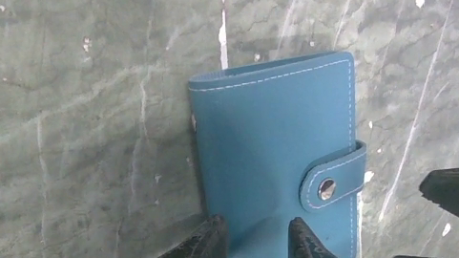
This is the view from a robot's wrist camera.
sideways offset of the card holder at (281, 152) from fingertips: 9 mm to the right
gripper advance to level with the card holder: 27 mm
